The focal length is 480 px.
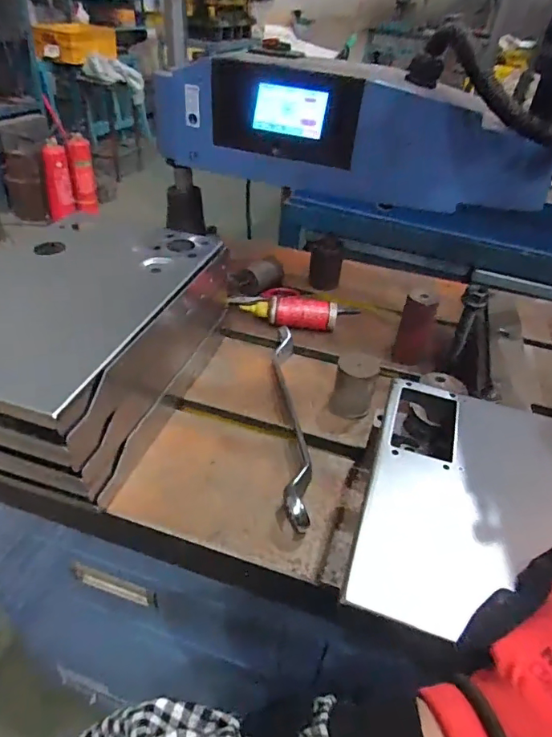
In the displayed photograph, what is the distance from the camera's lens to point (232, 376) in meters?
0.60

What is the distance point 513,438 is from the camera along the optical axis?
366 millimetres

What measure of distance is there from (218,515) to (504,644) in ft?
0.90

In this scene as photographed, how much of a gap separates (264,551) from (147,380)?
0.22 m

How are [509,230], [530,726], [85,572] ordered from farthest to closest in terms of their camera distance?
[509,230]
[85,572]
[530,726]

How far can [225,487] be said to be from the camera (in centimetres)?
46.5

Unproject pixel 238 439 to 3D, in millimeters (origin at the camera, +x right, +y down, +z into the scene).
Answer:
(-40, 75, 509)

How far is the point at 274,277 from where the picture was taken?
0.73 meters

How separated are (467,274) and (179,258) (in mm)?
931

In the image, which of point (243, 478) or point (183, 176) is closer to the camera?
point (243, 478)

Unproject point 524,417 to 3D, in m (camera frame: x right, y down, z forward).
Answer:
(0.197, 0.039, 0.381)

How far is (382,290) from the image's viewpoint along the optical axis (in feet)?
2.62

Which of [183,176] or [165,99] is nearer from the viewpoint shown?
[165,99]

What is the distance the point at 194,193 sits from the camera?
800mm

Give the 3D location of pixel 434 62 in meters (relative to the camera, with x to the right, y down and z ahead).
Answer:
(0.188, -0.364, 0.569)

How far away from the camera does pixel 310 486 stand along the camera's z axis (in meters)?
0.47

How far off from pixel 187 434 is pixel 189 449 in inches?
0.82

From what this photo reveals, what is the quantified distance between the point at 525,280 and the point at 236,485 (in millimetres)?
1060

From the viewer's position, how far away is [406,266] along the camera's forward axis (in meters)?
1.36

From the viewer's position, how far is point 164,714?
22.9 centimetres

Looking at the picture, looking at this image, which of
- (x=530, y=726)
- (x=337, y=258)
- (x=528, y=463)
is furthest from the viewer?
(x=337, y=258)

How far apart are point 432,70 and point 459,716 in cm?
63.6

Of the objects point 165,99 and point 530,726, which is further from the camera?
point 165,99
